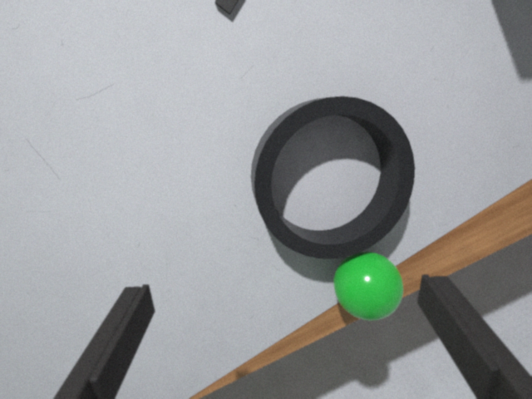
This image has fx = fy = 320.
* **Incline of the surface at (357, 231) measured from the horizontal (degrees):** 90°
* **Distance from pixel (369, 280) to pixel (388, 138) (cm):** 8 cm
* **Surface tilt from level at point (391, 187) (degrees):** 90°
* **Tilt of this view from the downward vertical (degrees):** 17°
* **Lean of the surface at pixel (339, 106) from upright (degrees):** 90°
